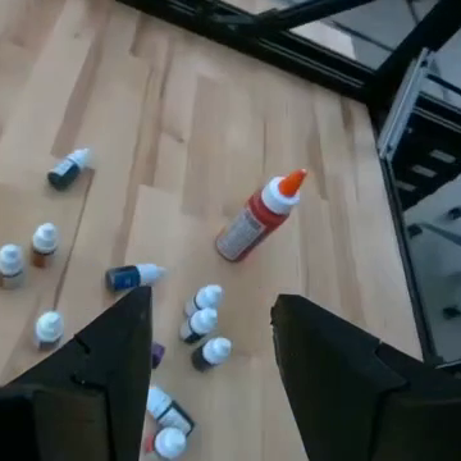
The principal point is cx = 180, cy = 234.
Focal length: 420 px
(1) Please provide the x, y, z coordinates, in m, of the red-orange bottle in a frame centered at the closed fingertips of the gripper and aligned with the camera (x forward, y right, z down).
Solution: (0.225, 0.057, -0.034)
